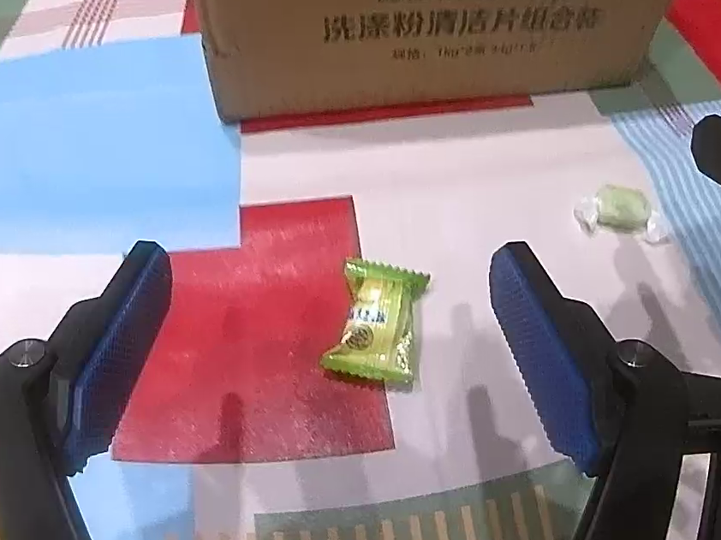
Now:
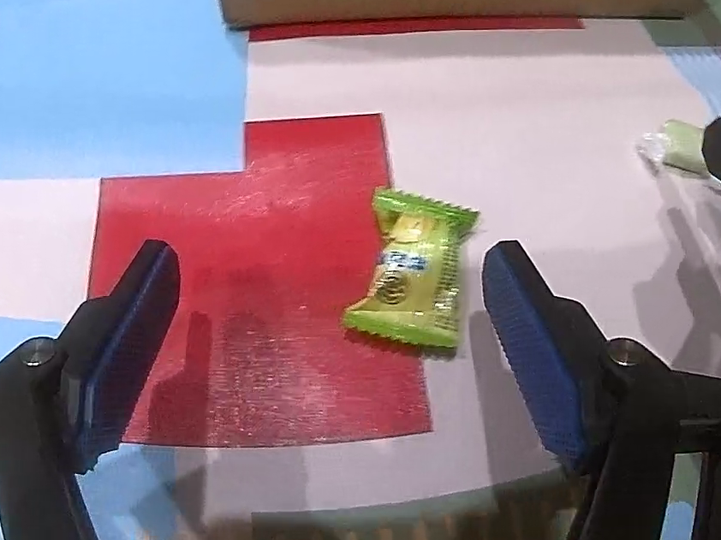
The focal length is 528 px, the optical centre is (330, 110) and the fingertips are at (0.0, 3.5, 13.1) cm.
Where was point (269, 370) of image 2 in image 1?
[265, 402]
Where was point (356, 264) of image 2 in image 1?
[331, 318]
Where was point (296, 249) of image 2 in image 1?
[283, 308]
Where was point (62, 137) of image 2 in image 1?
[84, 218]
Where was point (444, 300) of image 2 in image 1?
[401, 346]
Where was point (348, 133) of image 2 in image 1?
[324, 213]
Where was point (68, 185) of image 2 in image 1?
[92, 258]
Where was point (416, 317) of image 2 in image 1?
[379, 360]
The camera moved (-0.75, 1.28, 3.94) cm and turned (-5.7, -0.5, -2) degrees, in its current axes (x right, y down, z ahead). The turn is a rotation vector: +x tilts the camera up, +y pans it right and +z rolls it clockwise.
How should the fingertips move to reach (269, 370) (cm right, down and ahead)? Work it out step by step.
In image 1: (265, 402)
Lens distortion: too large to triangulate
Estimated depth ≈ 12.9 cm
Right of the camera ≈ -1.6 cm
Down from the camera ≈ 7.0 cm
From the fingertips = (right, down, depth) − fingertips = (-1.6, 7.0, 12.9) − (0.0, 3.5, 13.1) = (-1.6, 3.5, -0.2) cm
Is that point where the fingertips would close? no
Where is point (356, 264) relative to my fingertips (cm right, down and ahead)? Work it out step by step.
In image 1: (331, 318)
Lens distortion: small
Without the rotation = (331, 318) rotated by (5.7, 0.5, 2) degrees = (329, 259)
Disparity in x = 329 − 356 = -27 px
Pixels from centre = 329 − 330 = -1 px
Depth = (focal length × move right − pixels from centre × move ahead) / disparity = (528 × (-0.75) − (-1) × 3.94) / (-27) = (-396 − (-3.94)) / (-27) = -392.06 / (-27) = 14.5 cm
Right of the camera = (x − centre x) × depth / focal length = (356 − 330) × 14.5 / 528 = 0.7 cm
Down from the camera = (y − centre y) × depth / focal length = (264 − 110) × 14.5 / 528 = 4.2 cm
From the fingertips = (right, down, depth) − fingertips = (0.7, 4.2, 14.5) − (0.0, 3.5, 13.1) = (0.7, 0.7, 1.4) cm
Is that point where the fingertips would close? maybe
